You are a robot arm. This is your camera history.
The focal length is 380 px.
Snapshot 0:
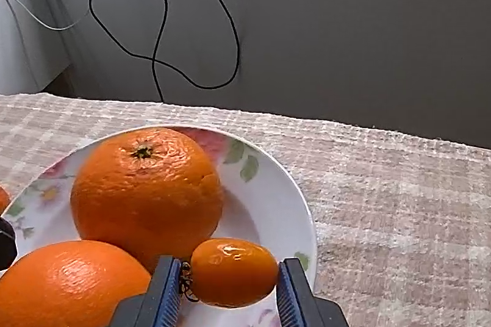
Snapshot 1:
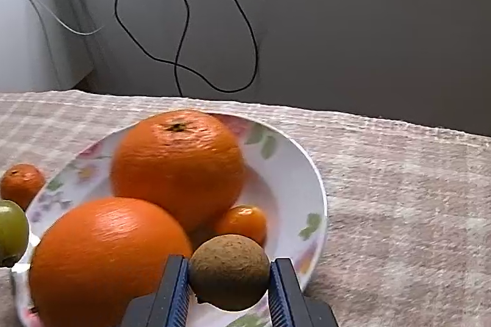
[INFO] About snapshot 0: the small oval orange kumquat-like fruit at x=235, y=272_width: 28 mm
